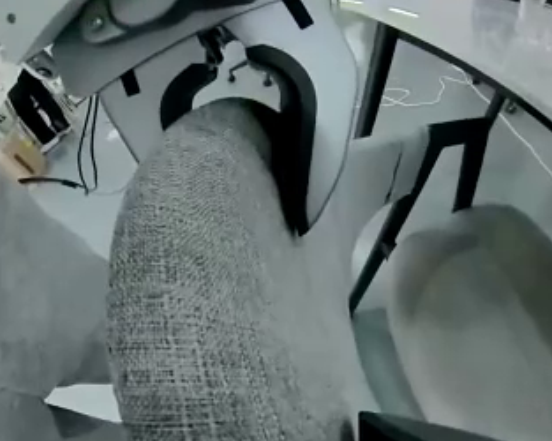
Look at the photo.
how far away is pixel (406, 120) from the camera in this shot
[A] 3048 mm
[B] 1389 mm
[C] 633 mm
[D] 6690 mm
B

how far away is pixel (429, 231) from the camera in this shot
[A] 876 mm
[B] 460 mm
B

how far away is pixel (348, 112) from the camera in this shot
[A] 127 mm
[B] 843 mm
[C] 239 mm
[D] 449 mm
A

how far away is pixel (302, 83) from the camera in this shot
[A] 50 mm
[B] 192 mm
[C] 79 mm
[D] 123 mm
D

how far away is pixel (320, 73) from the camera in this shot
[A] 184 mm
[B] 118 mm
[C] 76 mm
B

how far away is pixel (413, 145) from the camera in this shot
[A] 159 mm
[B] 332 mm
B

